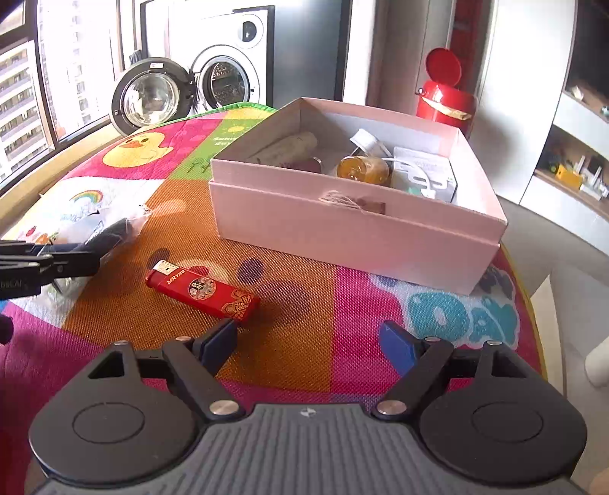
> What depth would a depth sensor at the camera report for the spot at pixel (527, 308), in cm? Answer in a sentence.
The spot at pixel (527, 308) lies at roughly 19.2 cm from the camera.
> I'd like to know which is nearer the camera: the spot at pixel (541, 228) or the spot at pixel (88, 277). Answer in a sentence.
Out of the spot at pixel (541, 228) and the spot at pixel (88, 277), closest to the camera is the spot at pixel (88, 277).
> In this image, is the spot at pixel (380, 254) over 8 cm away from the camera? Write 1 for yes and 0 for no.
1
